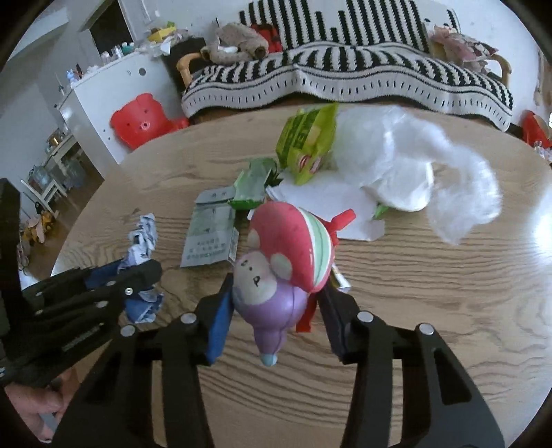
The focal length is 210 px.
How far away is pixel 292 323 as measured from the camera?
0.093 m

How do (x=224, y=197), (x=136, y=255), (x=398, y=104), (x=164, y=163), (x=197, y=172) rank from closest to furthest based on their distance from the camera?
1. (x=136, y=255)
2. (x=224, y=197)
3. (x=197, y=172)
4. (x=164, y=163)
5. (x=398, y=104)

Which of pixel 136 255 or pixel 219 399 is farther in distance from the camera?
pixel 136 255

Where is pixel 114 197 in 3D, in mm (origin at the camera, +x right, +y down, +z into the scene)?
(-339, -61, 343)

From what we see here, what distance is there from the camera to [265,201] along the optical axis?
18.7 centimetres

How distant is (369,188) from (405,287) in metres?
0.084

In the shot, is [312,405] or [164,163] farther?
[164,163]

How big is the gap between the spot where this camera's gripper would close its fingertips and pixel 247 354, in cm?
6.2

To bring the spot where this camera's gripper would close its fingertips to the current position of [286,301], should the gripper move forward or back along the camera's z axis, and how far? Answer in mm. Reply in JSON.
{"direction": "back", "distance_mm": 40}

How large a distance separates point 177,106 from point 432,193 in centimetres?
167.7

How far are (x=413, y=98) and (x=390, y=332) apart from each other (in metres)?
0.887

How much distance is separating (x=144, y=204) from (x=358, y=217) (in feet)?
1.000

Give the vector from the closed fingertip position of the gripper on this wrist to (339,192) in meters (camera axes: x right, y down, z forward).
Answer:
(0.051, -0.065, 0.040)

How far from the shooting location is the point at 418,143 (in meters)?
0.107

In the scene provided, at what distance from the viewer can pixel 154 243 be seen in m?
0.159

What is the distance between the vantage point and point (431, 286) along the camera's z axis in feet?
0.424

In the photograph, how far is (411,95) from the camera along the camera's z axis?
0.576 metres

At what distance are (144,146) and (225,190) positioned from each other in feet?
1.426

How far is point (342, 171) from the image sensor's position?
15.9cm

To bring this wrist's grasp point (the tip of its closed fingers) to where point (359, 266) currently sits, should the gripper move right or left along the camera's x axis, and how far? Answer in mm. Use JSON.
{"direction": "right", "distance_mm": 64}

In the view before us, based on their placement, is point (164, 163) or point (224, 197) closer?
point (224, 197)

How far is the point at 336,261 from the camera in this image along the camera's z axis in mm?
165

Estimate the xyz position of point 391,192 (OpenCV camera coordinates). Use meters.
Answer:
(0.090, -0.027, 0.148)

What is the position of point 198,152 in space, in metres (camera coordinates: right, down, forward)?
(-0.139, -0.132, 0.341)

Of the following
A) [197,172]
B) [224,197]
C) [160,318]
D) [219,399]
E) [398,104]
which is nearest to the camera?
[219,399]

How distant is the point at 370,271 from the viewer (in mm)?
153

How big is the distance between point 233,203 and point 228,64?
103.0cm
